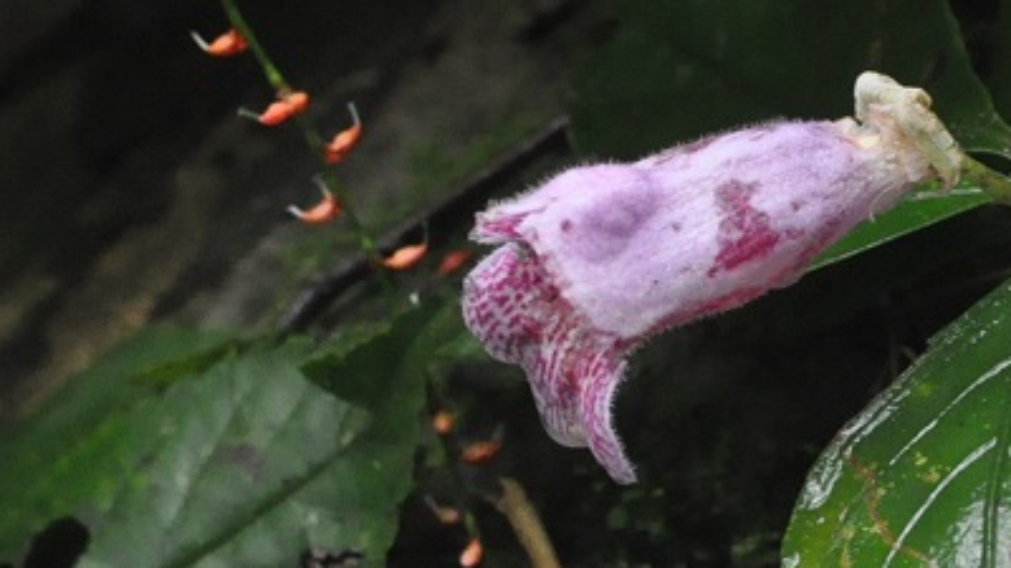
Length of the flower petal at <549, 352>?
Roughly 2.1 centimeters.
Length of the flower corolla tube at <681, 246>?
Roughly 3.9 centimeters.
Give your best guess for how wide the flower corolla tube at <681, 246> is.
Roughly 1.3 centimeters.
